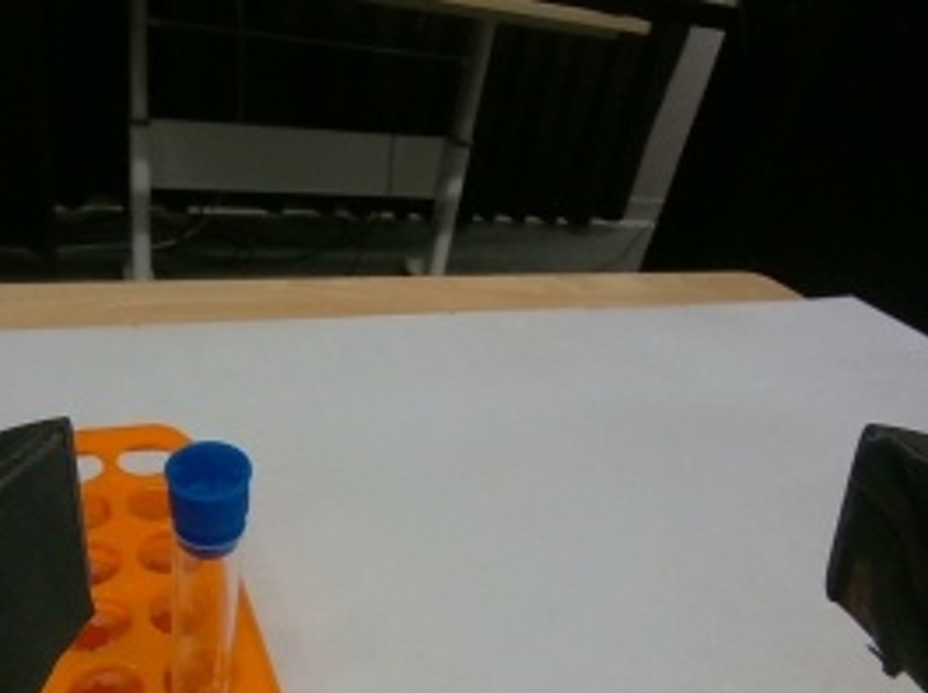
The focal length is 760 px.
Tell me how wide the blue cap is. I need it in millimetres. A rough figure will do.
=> 14 mm
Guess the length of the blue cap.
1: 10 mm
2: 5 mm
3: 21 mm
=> 3: 21 mm
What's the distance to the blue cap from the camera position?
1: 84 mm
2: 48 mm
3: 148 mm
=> 3: 148 mm
